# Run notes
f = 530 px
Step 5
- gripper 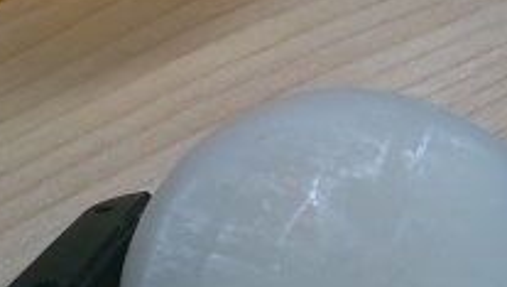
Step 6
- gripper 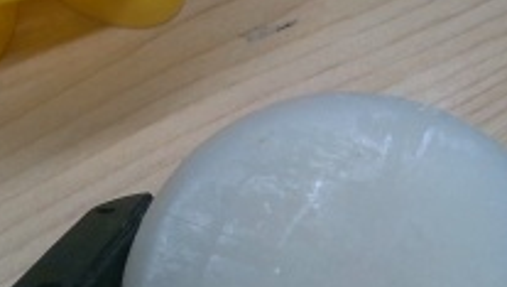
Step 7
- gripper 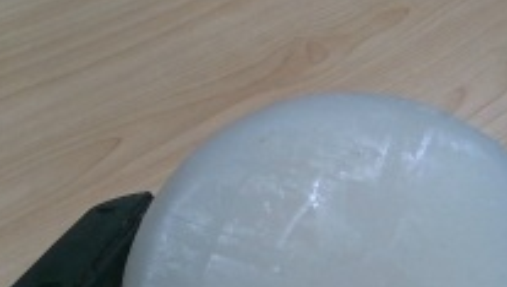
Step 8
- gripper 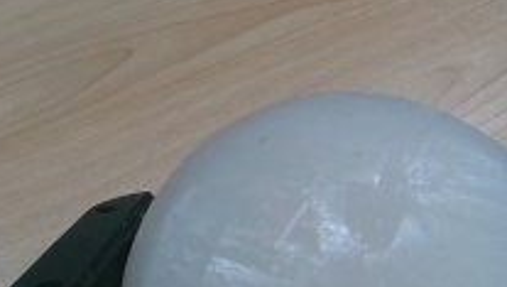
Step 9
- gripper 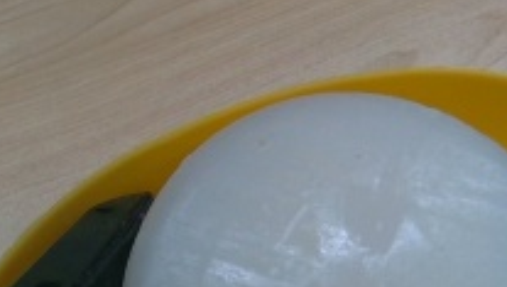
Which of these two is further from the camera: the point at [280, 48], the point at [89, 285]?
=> the point at [280, 48]
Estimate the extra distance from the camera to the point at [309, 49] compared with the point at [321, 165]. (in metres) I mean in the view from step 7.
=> 0.20 m
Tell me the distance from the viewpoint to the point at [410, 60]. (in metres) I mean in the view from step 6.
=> 0.17 m
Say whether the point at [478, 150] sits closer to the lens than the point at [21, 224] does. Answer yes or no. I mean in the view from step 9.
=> yes
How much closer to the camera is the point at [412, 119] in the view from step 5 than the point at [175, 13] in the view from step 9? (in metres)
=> 0.10 m
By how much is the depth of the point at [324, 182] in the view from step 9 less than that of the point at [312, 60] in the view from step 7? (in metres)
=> 0.20 m
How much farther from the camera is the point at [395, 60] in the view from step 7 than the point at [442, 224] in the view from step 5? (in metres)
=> 0.20 m
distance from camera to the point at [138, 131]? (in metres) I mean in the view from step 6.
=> 0.15 m
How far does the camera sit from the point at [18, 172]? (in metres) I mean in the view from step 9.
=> 0.15 m
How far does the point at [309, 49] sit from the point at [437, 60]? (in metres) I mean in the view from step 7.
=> 0.06 m
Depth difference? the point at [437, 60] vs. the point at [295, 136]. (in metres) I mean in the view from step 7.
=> 0.19 m
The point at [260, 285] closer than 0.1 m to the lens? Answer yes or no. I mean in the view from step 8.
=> yes
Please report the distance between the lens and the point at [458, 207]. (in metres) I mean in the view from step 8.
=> 0.07 m
